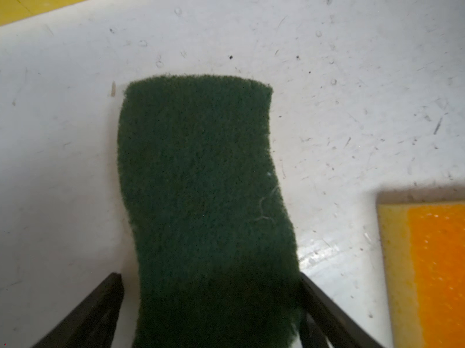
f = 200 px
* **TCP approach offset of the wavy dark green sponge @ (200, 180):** 10 mm
